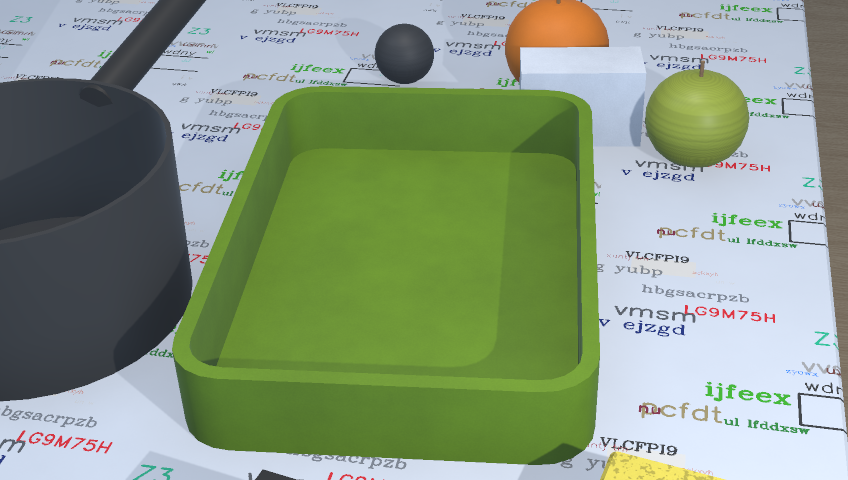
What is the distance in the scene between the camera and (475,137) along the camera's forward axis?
78.3 cm

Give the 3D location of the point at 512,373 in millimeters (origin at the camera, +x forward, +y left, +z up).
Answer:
(607, -44, -67)

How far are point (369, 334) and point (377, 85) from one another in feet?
0.950

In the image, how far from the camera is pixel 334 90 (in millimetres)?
776

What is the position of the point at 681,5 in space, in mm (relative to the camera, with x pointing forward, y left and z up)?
(975, -207, 189)

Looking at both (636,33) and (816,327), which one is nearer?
(816,327)

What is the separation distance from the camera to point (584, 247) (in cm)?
62.3

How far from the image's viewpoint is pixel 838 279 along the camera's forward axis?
6.506ft

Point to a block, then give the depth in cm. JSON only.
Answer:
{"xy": [595, 84], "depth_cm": 77.0}

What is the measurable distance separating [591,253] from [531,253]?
3.05 inches

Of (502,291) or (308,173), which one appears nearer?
(502,291)

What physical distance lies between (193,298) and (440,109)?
24.3 cm

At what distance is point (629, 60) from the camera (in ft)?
2.554

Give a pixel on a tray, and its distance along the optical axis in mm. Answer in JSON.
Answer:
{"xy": [403, 281], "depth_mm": 674}

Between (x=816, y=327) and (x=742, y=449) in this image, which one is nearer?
(x=742, y=449)

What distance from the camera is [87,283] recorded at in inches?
23.03

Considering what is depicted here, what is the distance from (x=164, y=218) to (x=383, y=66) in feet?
0.931

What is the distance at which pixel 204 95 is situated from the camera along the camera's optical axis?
0.872 metres

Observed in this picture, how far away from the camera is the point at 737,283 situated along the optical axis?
66.8 cm
